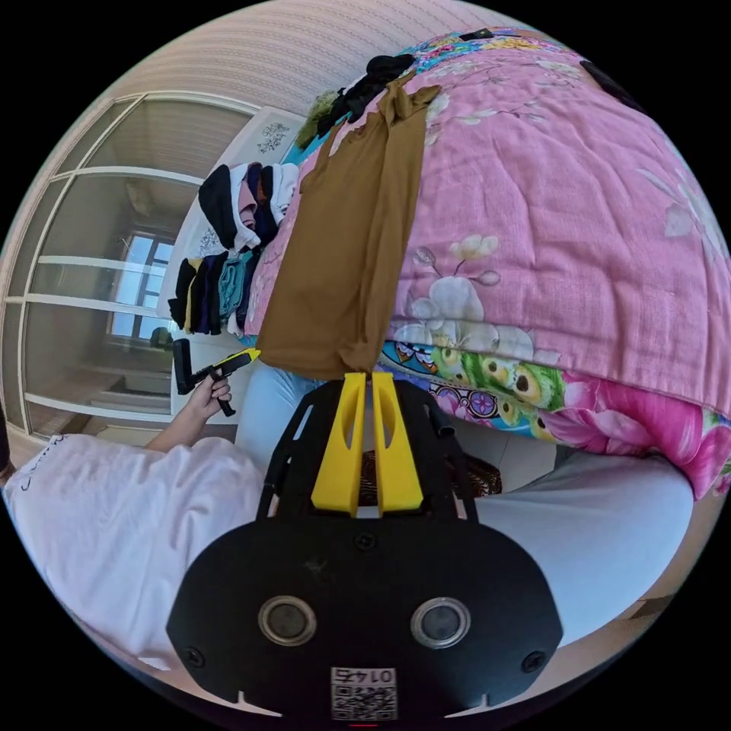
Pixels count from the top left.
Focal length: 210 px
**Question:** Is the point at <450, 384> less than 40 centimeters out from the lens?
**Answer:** Yep

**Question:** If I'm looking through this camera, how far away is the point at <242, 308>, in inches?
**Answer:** Roughly 28.8 inches

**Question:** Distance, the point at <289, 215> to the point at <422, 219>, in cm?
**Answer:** Roughly 57.8 centimeters

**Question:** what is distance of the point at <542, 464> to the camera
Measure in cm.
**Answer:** Roughly 46.8 centimeters

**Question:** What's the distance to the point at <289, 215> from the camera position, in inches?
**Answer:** Roughly 21.2 inches

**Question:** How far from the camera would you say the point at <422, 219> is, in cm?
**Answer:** Roughly 18.0 centimeters

